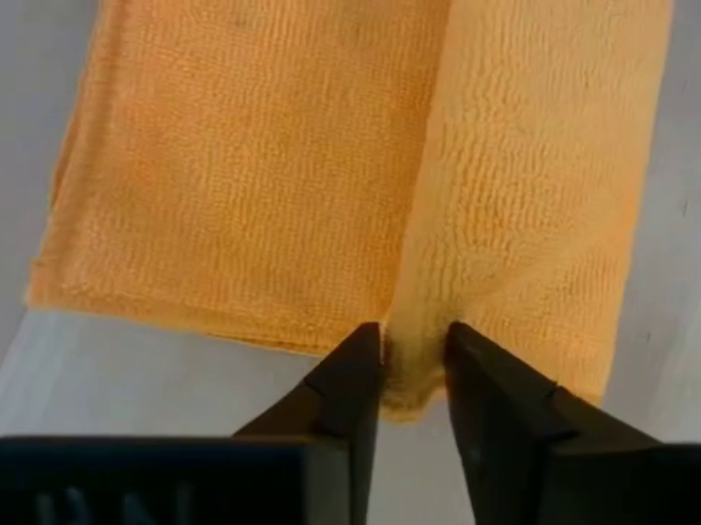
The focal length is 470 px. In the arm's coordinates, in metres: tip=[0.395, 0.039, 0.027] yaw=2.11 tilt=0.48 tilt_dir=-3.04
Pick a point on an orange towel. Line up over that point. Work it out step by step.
Orange towel: at (348, 162)
Going straight down, the gripper lands at: (414, 349)
Gap right in the image ≈ -0.011 m
Gap up in the image ≈ 0.052 m
Image right, in the arm's axes = (cos(yaw), sin(yaw)) = (cos(2.11), sin(2.11)) = (-0.513, 0.858)
Image up, in the arm's axes = (-sin(yaw), cos(yaw)) = (-0.858, -0.513)
Move = gap right · image right + gap up · image up = -0.011 · (-0.513, 0.858) + 0.052 · (-0.858, -0.513) = (-0.039, -0.036) m
Goal = tip + move = (0.395, 0.039) + (-0.039, -0.036) = (0.356, 0.003) m
Length of the move = √((-0.039)² + (-0.036)²) = 0.053 m
Lined up before the move (within 0.02 m)? 0.053 ≥ 0.02, so no
